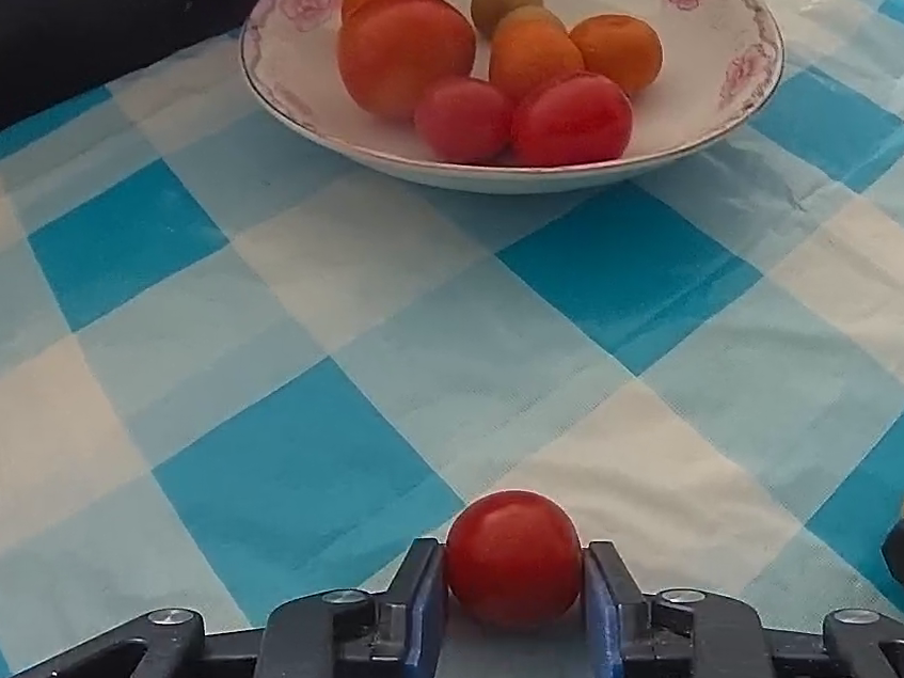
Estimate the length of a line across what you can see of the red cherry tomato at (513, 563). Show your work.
Physical size ≈ 2.5 cm
Endpoints: (513, 489), (513, 629)
Apparent size = 629 - 489 = 140 px
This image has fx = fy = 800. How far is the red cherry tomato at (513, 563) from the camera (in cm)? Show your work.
Distance from the camera = focal length × physical size / apparent size = 800 × 2.5 / 140 = 14.3 cm
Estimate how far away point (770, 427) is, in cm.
18.5
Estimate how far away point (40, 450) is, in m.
0.172
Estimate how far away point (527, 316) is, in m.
0.203
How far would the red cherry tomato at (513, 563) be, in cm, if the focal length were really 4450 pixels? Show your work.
Distance from the camera = focal length × physical size / apparent size = 4450 × 2.5 / 140 = 79.5 cm
